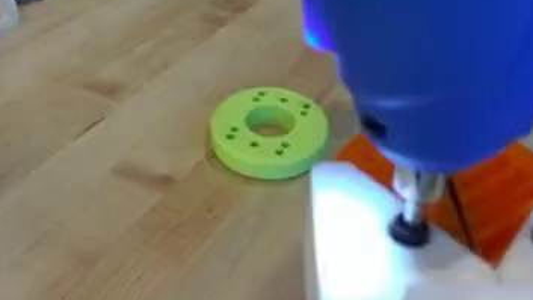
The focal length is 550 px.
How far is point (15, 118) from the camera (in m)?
0.426
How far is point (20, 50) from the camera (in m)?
0.499
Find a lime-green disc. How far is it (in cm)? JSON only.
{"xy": [269, 122], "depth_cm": 43.1}
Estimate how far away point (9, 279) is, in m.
0.315
